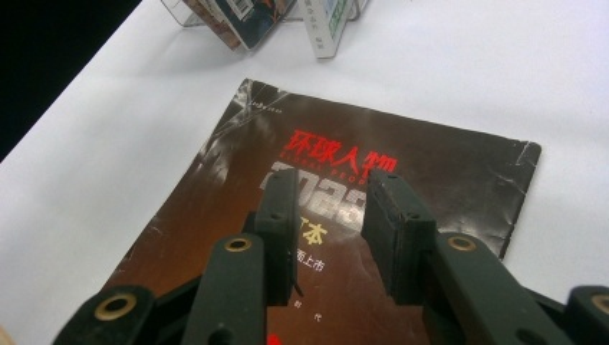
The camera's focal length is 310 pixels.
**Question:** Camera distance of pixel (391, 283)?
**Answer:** Approx. 8.1 centimetres.

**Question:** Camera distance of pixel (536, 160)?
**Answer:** Approx. 15.9 centimetres.

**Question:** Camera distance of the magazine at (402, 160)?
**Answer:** Approx. 18.5 centimetres.

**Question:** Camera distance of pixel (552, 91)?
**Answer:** Approx. 17.7 centimetres.

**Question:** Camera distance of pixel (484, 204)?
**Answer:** Approx. 15.7 centimetres.

